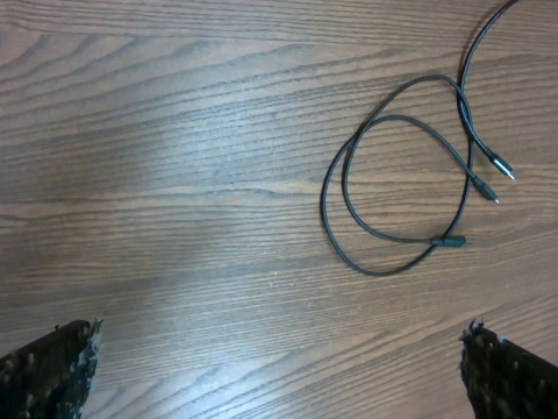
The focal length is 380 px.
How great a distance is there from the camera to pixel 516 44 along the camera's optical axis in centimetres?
40.2

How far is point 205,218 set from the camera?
12.74 inches

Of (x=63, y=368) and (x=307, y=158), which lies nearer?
(x=63, y=368)

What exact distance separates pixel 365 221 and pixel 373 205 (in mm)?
18

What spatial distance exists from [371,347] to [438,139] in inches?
8.87

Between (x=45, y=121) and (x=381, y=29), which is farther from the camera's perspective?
(x=381, y=29)

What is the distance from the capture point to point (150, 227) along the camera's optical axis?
312 mm

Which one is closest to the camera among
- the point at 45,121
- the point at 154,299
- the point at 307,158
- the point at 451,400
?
the point at 45,121

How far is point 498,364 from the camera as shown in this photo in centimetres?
8.0

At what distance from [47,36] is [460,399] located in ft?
1.766

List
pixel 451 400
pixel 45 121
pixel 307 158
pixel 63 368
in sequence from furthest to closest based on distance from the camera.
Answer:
pixel 451 400 → pixel 307 158 → pixel 45 121 → pixel 63 368

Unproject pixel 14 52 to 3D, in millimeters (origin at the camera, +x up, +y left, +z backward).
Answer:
(112, 190, -271)

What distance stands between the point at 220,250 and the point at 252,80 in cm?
14.9

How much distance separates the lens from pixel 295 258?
353 millimetres

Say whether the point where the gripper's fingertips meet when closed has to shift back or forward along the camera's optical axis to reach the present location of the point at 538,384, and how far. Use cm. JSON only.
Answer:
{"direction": "back", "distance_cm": 2.7}

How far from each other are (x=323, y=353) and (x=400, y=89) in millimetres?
269

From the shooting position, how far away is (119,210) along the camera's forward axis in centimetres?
30.3

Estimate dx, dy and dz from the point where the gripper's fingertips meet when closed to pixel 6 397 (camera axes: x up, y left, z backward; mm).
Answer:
(1, 48, 29)

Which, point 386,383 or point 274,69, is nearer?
point 274,69

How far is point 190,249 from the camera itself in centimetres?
32.3

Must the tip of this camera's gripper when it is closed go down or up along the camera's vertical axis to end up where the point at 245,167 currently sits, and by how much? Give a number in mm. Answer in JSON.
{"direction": "up", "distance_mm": 71}

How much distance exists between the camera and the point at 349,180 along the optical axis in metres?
0.360

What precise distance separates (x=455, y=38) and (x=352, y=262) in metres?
0.249

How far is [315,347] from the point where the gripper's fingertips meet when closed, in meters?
0.294

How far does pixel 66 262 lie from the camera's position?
29.6cm

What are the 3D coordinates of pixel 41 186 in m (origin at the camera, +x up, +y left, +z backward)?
(0.017, 0.179, -0.285)

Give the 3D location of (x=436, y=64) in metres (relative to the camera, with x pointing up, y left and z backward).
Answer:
(0.145, -0.158, -0.375)
